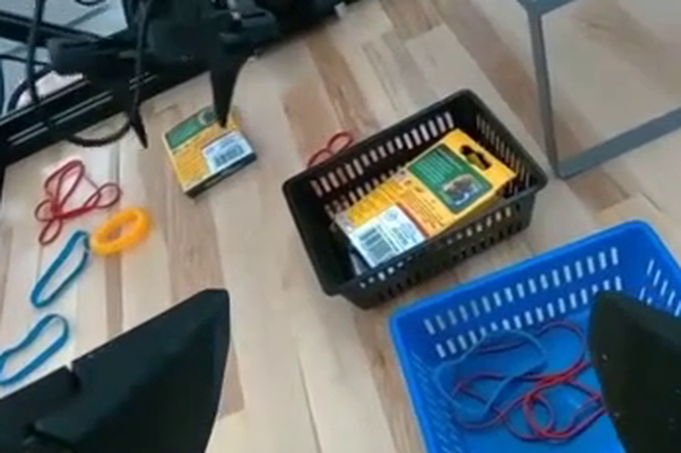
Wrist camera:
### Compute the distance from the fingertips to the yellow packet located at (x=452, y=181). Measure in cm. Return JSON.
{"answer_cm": 34.1}

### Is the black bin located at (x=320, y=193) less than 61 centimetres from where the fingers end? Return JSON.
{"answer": true}

